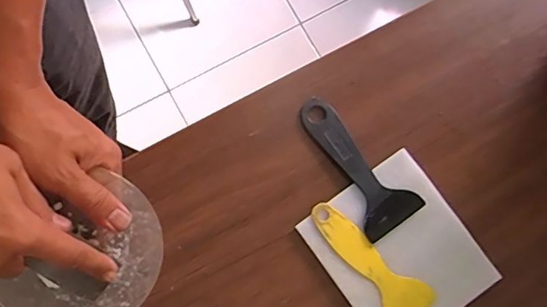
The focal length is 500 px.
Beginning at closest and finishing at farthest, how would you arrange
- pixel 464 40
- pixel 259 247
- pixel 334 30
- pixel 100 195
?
pixel 100 195
pixel 259 247
pixel 464 40
pixel 334 30

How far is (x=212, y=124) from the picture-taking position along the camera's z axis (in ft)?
1.477

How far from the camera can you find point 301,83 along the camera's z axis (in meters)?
0.464

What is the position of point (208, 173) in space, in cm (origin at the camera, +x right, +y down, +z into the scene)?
(-5.8, 1.7, 43.8)

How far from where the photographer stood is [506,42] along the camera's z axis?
0.477 meters

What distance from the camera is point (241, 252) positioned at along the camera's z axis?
42.4 centimetres

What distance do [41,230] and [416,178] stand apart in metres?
0.303

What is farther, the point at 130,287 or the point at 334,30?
the point at 334,30

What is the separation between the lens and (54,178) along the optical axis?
36.0 centimetres

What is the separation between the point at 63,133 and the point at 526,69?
40.9 cm

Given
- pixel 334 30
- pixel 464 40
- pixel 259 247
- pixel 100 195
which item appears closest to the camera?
pixel 100 195

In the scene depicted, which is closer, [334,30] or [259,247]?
[259,247]

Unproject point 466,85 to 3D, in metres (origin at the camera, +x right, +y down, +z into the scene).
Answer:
(0.175, -0.062, 0.463)

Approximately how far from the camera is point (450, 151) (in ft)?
1.479

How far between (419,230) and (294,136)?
5.32 inches

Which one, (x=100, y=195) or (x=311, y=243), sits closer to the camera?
(x=100, y=195)

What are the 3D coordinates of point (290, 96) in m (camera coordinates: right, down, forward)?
(0.016, -0.053, 0.460)

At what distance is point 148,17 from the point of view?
1.346 meters

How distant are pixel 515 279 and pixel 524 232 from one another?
4.1 cm

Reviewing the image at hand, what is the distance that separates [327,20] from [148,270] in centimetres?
109.1

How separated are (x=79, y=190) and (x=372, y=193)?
242 millimetres

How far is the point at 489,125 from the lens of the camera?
1.506 ft

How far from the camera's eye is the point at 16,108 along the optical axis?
1.161ft
